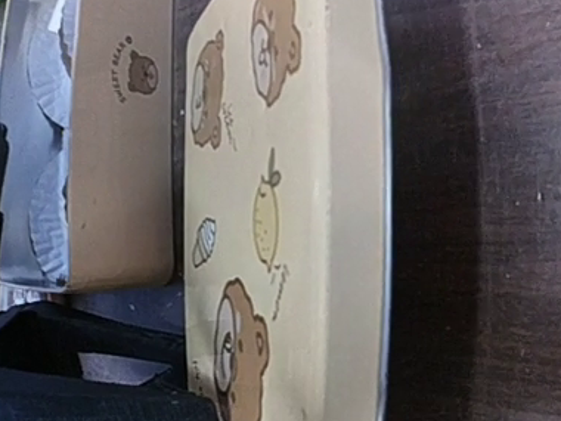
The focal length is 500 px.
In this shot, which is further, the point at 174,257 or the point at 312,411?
the point at 174,257

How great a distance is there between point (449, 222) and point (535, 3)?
65 mm

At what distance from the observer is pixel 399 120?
0.472ft

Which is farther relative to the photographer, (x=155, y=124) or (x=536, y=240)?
(x=155, y=124)

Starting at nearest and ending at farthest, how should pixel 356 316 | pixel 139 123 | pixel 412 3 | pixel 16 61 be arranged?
pixel 356 316 → pixel 412 3 → pixel 139 123 → pixel 16 61

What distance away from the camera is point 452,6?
132mm

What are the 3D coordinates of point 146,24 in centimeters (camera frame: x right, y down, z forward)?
(-6.0, -8.5, 21.1)

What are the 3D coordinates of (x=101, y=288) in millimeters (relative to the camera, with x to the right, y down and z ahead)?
(-71, 31, 189)

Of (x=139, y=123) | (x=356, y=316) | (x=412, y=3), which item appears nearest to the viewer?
(x=356, y=316)

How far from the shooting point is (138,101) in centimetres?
20.5

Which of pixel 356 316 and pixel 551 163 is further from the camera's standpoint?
pixel 551 163

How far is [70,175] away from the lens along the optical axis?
0.588 feet

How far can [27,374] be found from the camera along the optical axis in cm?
12.9

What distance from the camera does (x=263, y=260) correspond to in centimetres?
10.7

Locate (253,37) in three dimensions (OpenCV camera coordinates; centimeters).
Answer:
(-0.6, -4.1, 11.5)

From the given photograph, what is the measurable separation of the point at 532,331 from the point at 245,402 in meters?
0.075

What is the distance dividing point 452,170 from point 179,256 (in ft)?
0.407

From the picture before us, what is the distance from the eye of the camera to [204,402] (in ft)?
0.462

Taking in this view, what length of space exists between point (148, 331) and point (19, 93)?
18.3 centimetres

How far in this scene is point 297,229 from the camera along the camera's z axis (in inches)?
3.56

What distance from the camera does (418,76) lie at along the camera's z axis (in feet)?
0.457

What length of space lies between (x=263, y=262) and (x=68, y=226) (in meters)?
0.104

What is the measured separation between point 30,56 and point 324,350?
0.929 feet
